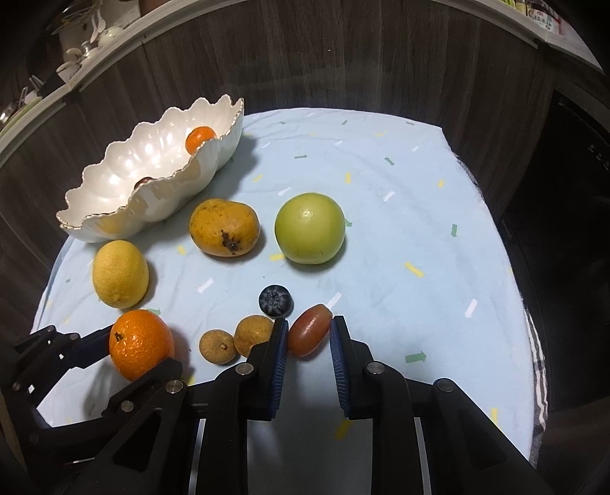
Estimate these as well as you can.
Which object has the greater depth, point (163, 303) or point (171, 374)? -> Point (163, 303).
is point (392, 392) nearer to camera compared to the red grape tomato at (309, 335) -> Yes.
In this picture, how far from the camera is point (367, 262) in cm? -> 16.1 cm.
